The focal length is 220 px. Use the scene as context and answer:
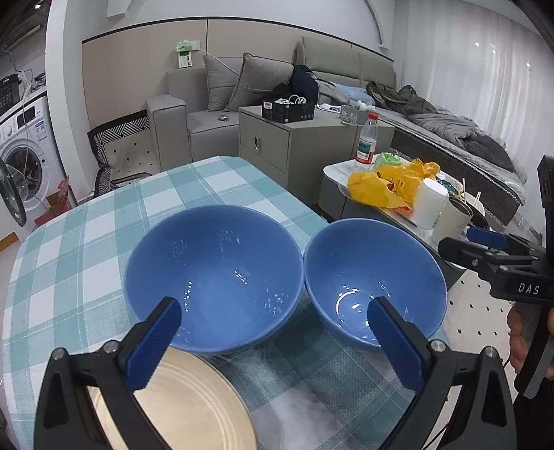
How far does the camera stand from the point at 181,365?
0.568ft

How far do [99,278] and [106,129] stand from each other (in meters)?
1.70

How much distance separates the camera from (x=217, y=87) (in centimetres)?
136.7

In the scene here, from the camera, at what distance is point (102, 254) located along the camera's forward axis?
0.30 m

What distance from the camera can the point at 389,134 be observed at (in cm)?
102.5

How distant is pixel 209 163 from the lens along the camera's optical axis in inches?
21.89

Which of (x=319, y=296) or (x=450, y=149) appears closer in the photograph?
(x=319, y=296)

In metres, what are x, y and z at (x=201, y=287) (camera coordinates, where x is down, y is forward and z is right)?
(0.074, 0.244, -0.089)

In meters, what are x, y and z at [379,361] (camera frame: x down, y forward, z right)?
(0.160, 0.207, 0.122)

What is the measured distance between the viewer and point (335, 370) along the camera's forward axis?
20.1 cm

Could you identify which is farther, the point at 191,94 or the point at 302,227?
the point at 191,94

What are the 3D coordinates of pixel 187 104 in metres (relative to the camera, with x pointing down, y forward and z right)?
(-0.952, 1.456, -0.698)

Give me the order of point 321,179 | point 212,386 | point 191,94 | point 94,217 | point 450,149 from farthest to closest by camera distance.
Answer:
1. point 191,94
2. point 450,149
3. point 321,179
4. point 94,217
5. point 212,386

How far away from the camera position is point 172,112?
36.69 inches

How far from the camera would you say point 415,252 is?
24.0cm

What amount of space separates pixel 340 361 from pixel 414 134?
156.8 centimetres

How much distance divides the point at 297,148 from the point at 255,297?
63.5 centimetres

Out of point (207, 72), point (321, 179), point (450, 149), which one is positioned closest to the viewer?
point (321, 179)

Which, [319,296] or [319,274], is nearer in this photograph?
[319,296]

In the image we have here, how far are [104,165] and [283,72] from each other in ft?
5.22

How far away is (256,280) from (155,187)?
36.9 centimetres

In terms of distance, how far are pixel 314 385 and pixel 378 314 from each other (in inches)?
6.25

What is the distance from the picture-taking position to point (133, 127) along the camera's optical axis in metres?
1.40
